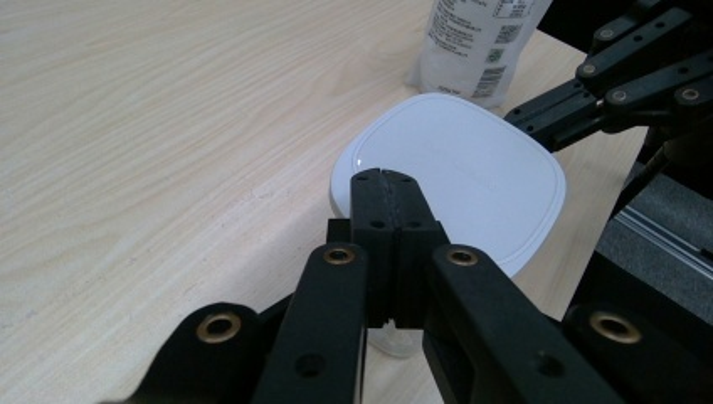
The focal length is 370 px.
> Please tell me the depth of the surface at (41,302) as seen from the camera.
7.6 inches.
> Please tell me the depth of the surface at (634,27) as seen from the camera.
6.5 inches.
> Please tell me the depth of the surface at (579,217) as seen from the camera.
11.2 inches.
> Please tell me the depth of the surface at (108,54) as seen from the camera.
12.5 inches.
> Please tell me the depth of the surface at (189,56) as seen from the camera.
13.1 inches.
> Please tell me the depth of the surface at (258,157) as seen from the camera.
10.7 inches.
